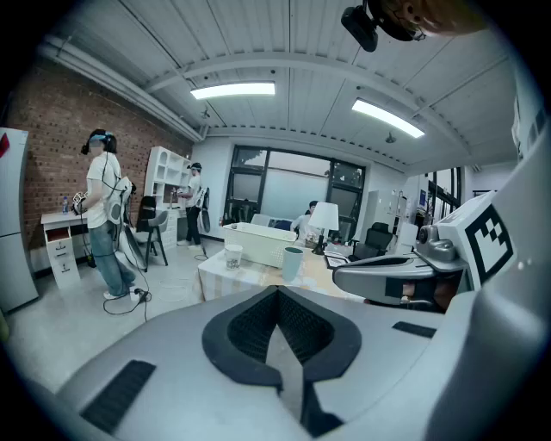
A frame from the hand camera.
Operator: How far does the camera sit from the point at column 293, row 162 (m)? Round it. Digits only.
Robot: 3.1
Operator: Depth to the point at column 272, row 130, please. In m, please. Round it. Digits only.
Robot: 2.7
Operator: Less than 1 metre between the lens and the point at column 258, row 207? Yes or no?
Robot: no
